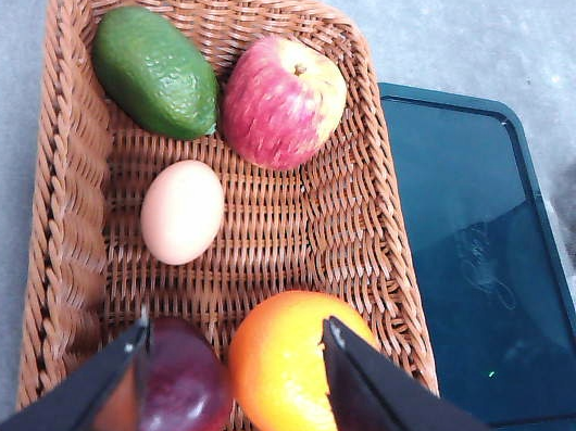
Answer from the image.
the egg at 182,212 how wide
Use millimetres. Somewhere near 45 mm.
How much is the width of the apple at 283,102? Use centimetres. Something like 6.8 cm.
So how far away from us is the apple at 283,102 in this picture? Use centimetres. The apple at 283,102 sits about 27.0 cm away.
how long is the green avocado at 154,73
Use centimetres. around 8.7 cm
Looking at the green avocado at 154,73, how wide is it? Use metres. Looks like 0.057 m.
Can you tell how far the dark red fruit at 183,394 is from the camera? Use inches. I'd say 8.1 in.
